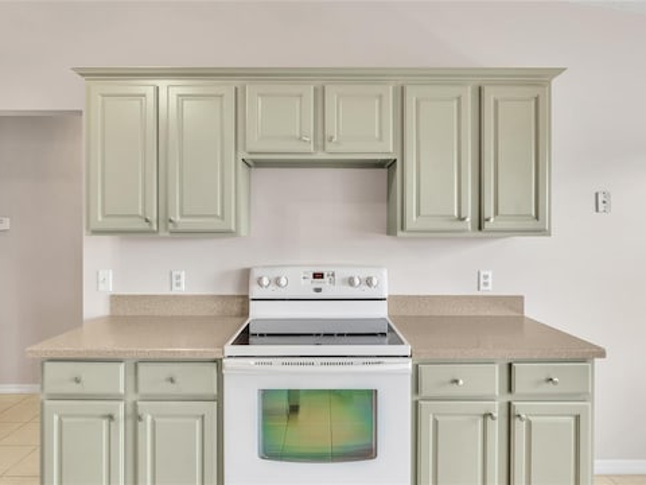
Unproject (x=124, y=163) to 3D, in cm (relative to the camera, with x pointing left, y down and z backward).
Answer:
(97, -39, -236)

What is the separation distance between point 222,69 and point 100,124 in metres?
0.66

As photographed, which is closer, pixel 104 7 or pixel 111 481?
pixel 111 481

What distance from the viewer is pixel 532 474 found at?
1.96 m

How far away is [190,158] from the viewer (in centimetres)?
236

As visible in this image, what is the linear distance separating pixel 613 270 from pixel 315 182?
1.77 meters

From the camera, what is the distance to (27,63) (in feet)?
8.87

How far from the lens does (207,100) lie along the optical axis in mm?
2354

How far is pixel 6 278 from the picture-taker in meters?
4.08

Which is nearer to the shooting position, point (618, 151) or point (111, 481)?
point (111, 481)

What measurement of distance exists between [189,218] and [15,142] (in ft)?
8.66

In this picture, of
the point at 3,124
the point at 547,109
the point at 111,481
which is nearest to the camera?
the point at 111,481

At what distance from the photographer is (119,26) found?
271cm

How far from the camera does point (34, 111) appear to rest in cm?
272

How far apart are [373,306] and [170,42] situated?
1860 millimetres

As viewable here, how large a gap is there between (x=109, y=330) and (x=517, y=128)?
220cm

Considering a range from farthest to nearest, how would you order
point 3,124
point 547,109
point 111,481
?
1. point 3,124
2. point 547,109
3. point 111,481

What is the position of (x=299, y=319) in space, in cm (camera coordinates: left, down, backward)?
(12, 40, -250)

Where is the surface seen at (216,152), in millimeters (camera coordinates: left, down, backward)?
(524, -438, -2358)

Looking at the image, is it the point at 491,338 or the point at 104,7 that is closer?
the point at 491,338

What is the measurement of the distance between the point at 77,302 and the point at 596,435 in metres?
3.93

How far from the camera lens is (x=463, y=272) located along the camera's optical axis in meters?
2.73

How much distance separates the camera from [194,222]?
2367 mm
